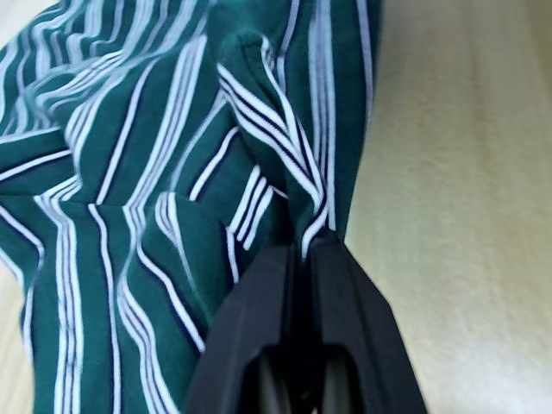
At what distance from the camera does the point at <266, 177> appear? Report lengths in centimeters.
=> 9.7 cm
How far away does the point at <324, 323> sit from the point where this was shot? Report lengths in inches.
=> 2.2 in
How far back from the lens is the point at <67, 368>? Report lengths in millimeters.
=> 123 mm
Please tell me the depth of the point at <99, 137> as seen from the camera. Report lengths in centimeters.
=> 14.7 cm
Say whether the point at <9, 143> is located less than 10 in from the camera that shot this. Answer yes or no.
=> yes
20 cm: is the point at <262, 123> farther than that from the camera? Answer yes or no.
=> no
